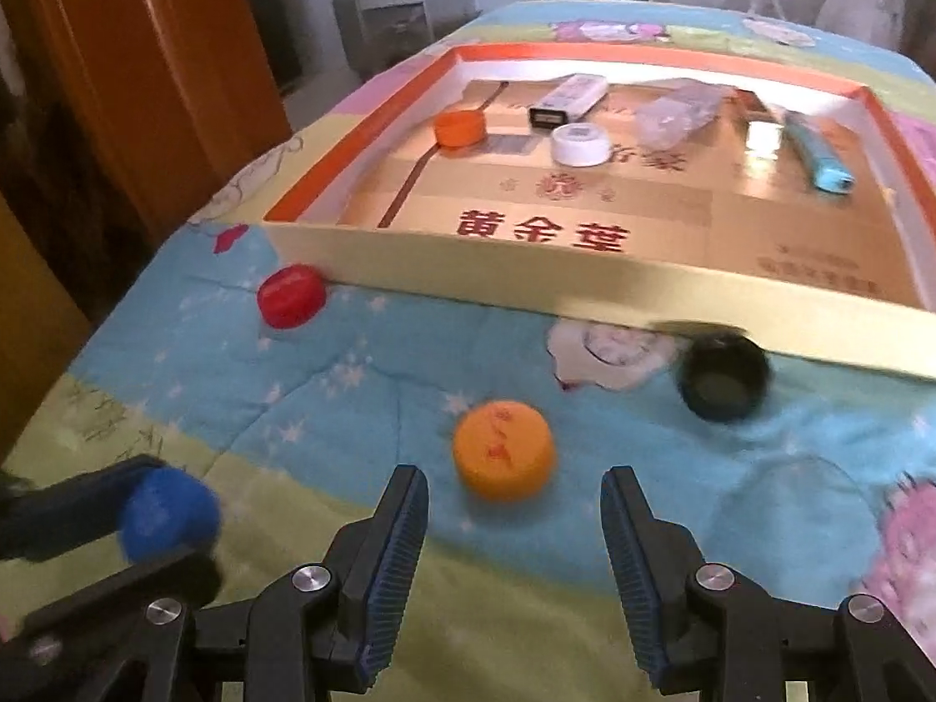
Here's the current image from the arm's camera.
need width of the smooth orange plastic cap at [503, 448]
Report lengths in m. Leave out the unit.
Answer:
0.030
Let me check the distance from the glossy black cap at [724, 378] to the smooth orange plastic cap at [503, 448]. Report lengths in m. Leave out the unit.
Answer:
0.072
Depth estimate for the glossy black cap at [724, 378], please. Report lengths in m. Leave out the unit.
Answer:
0.153
If I'm looking through this camera, how far away is the smooth orange plastic cap at [503, 448] in m? Leave out the unit.
Answer:
0.145
